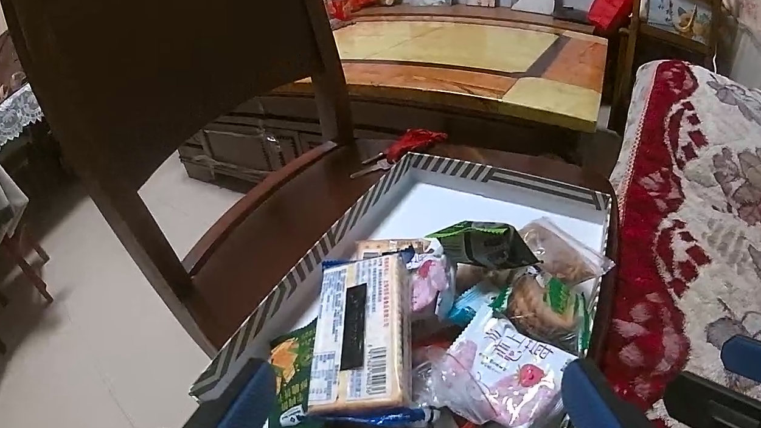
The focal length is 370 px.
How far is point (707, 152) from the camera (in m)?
0.411
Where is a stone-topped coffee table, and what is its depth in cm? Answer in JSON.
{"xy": [472, 58], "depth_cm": 75.5}
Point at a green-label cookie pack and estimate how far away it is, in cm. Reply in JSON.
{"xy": [545, 307], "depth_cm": 22.7}
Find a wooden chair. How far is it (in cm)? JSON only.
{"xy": [180, 40], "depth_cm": 26.8}
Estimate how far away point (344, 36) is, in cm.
106.3
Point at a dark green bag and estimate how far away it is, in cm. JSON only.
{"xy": [484, 244], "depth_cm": 24.0}
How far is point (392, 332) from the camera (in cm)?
20.7
